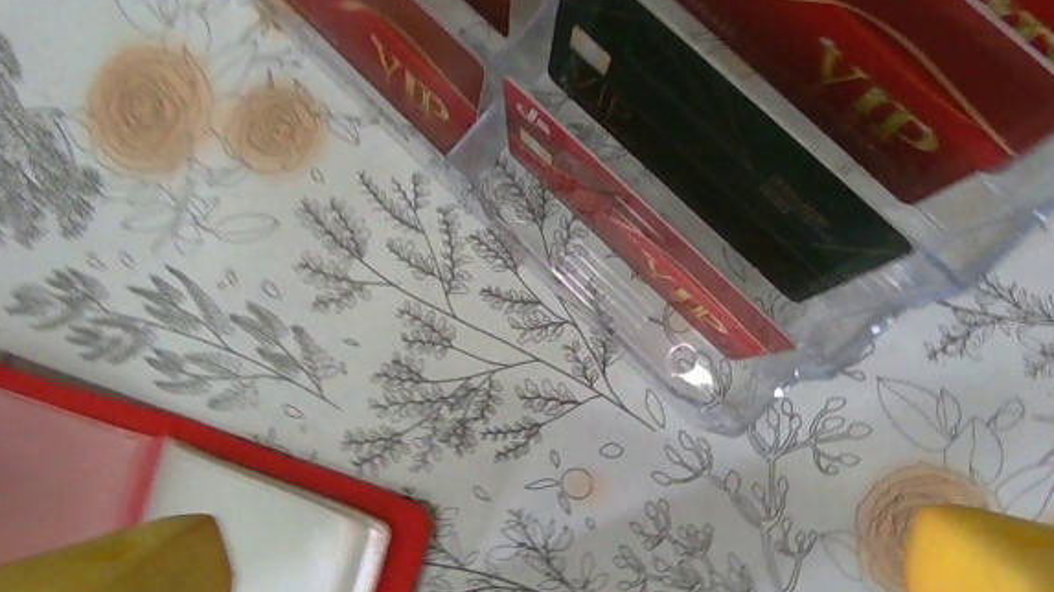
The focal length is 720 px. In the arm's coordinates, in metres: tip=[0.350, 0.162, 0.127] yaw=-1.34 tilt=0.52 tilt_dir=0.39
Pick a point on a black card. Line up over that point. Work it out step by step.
Black card: at (747, 179)
Where the gripper would land: (598, 425)
Error right in the image ≈ 0.034 m
Error up in the image ≈ 0.059 m
Image right, in the arm's axes = (cos(yaw), sin(yaw)) = (cos(-1.34), sin(-1.34)) = (0.229, -0.973)
Image up, in the arm's axes = (-sin(yaw), cos(yaw)) = (0.973, 0.229)
Move = error right × image right + error up × image up = 0.034 × (0.229, -0.973) + 0.059 × (0.973, 0.229) = (0.065, -0.020) m
Target = tip + move = (0.350, 0.162) + (0.065, -0.020) = (0.415, 0.142) m
Length of the move = √(0.065² + (-0.020)²) = 0.068 m
Lined up before the move (within 0.02 m)? 0.068 ≥ 0.02, so no
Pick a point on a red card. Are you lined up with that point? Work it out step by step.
Red card: at (409, 56)
Where the gripper would land: (598, 425)
Error right in the image ≈ -0.045 m
Error up in the image ≈ 0.097 m
Image right, in the arm's axes = (cos(yaw), sin(yaw)) = (cos(-1.34), sin(-1.34)) = (0.229, -0.973)
Image up, in the arm's axes = (-sin(yaw), cos(yaw)) = (0.973, 0.229)
Move = error right × image right + error up × image up = -0.045 × (0.229, -0.973) + 0.097 × (0.973, 0.229) = (0.084, 0.066) m
Target = tip + move = (0.350, 0.162) + (0.084, 0.066) = (0.434, 0.228) m
Length of the move = √(0.084² + 0.066²) = 0.107 m
Lined up (within 0.02 m)? 0.107 ≥ 0.02, so no
